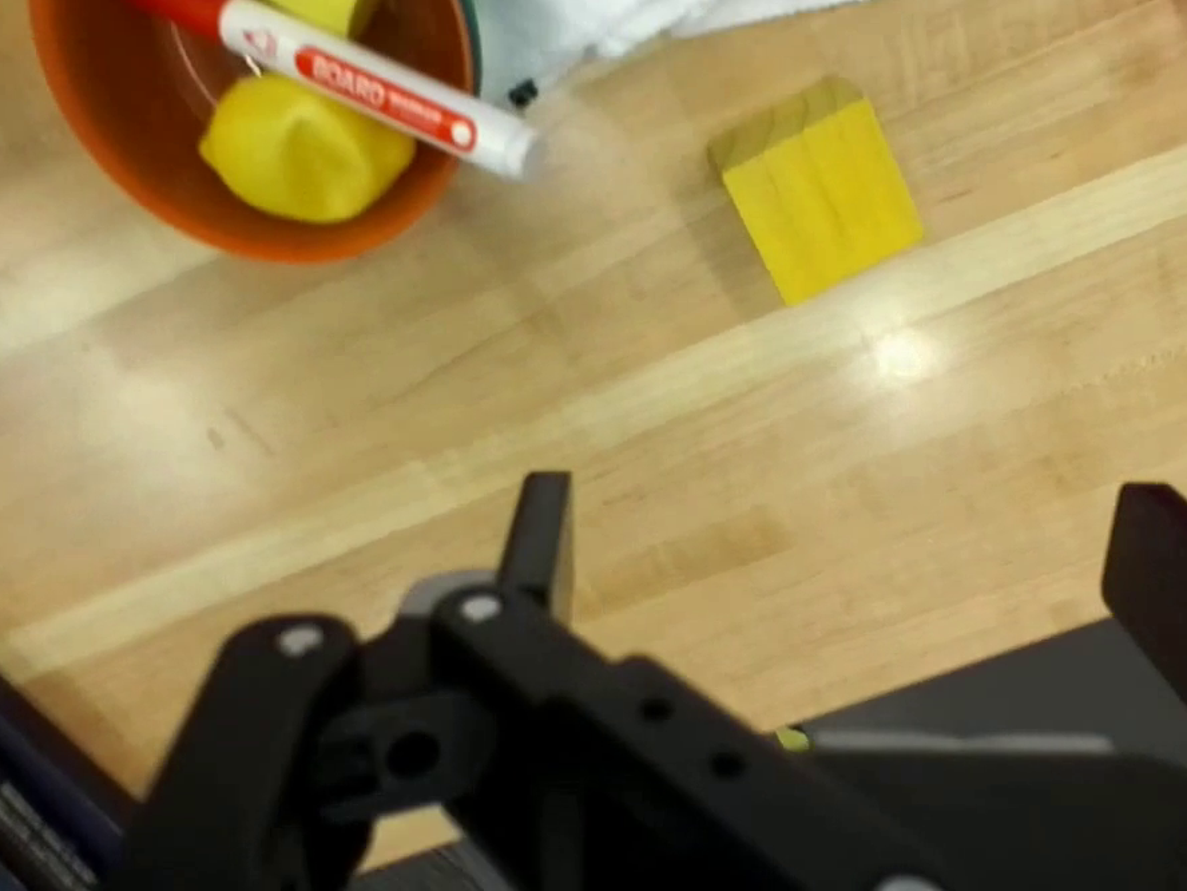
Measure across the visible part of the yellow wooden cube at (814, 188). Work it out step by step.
Physical size ~ 5.1 cm
Edges: (743, 225), (890, 150)
Apparent size = sqrt((890 - 743)**2 + (225 - 150)**2) = 165 px
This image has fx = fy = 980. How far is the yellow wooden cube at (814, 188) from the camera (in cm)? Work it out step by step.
Distance from the camera = focal length * physical size / apparent size = 980 * 5.1 / 165 = 30.3 cm
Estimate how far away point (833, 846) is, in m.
0.072
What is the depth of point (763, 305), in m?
0.379
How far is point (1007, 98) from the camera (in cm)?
34.9
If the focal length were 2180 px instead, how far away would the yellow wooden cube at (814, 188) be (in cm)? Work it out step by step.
Distance from the camera = focal length * physical size / apparent size = 2180 * 5.1 / 165 = 67.4 cm
